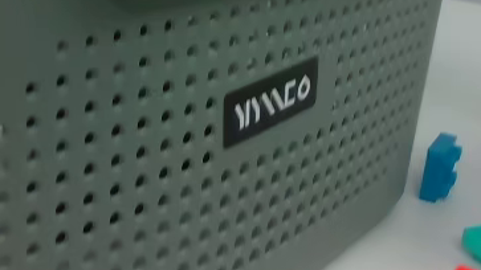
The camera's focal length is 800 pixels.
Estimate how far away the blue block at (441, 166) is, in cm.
47.1
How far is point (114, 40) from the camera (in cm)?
23.8
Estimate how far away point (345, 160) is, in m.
0.359
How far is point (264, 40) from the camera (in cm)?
28.6
